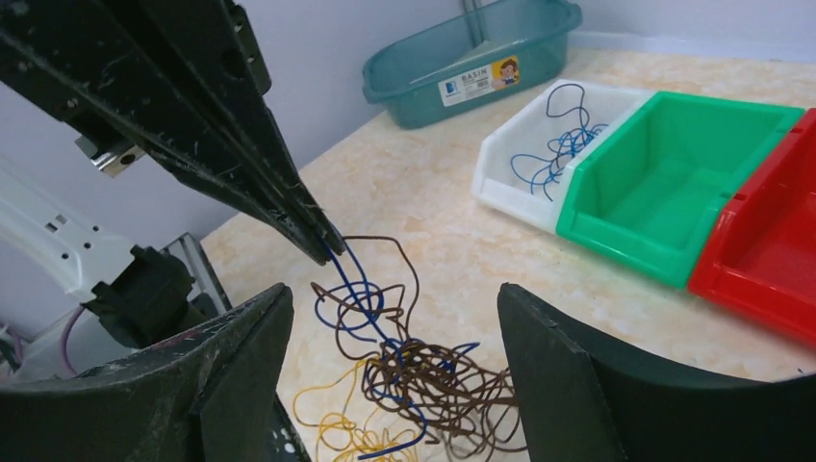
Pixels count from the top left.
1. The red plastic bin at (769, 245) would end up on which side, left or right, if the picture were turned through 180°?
Left
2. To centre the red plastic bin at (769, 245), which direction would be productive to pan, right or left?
Right
